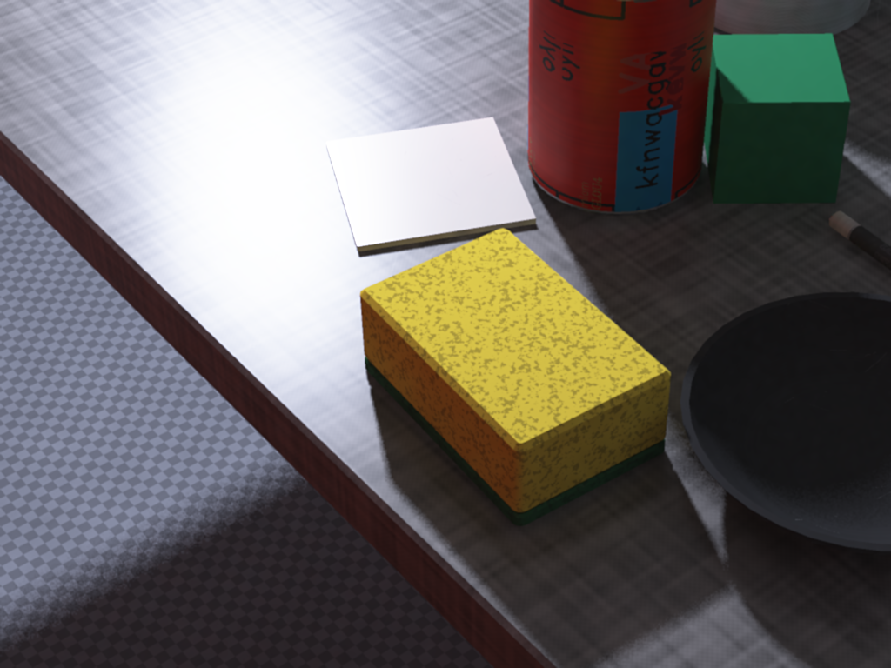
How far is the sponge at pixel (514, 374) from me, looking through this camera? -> About 624 mm from the camera.
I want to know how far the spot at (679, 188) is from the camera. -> Maybe 750 mm.
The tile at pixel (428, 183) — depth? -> That's 767 mm.
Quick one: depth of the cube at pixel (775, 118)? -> The camera is 728 mm from the cube at pixel (775, 118).
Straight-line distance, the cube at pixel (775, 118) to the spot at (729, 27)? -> 138 mm
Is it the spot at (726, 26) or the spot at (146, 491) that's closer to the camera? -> Going with the spot at (726, 26).
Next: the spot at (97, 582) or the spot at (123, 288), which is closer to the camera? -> The spot at (123, 288) is nearer.
